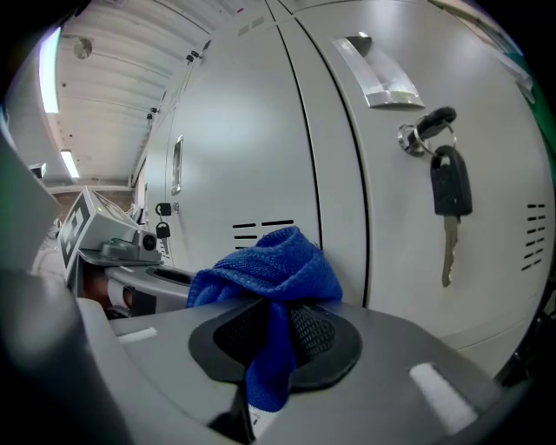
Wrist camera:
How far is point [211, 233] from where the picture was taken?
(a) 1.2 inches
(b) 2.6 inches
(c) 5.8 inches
c
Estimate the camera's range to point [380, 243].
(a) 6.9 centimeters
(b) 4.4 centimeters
a
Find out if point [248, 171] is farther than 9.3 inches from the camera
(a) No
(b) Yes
a
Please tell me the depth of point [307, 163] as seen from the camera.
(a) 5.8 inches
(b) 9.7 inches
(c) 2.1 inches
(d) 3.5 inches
d
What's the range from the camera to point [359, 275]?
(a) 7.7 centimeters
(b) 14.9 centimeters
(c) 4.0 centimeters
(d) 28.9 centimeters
a
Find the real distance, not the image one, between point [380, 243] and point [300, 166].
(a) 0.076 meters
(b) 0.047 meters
a
